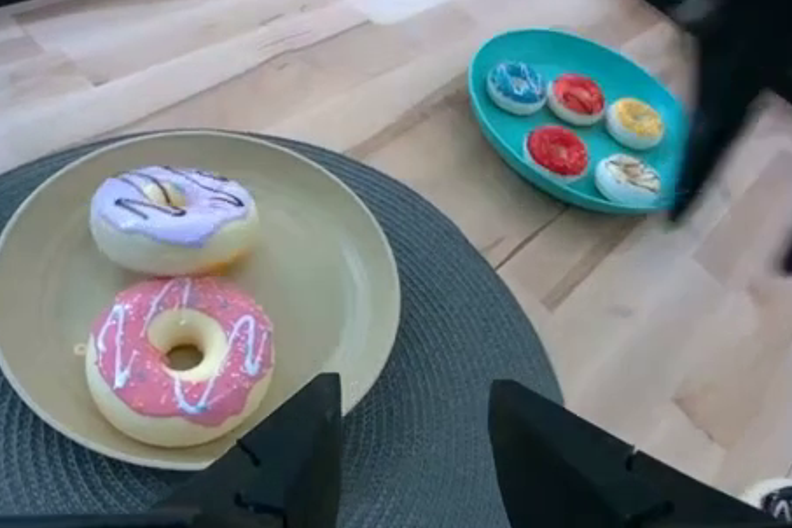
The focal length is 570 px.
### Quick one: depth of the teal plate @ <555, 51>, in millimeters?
487 millimeters

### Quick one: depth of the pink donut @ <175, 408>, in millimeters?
240 millimeters

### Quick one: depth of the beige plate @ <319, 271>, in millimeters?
325 millimeters

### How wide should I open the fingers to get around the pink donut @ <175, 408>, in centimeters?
8 centimeters

